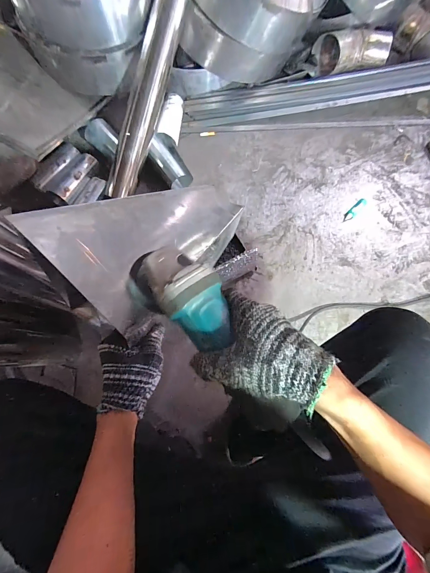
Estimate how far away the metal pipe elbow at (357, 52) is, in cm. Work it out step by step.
Endpoints: (312, 52), (393, 39)
Real span ≈ 28.6 cm
Apparent span = √((393 - 312)² + (52 - 39)²) = 82 px
Focal length ≈ 280 px
Distance from the camera = focal length · real span / apparent span = 280 · 28.6 / 82 = 97.7 cm
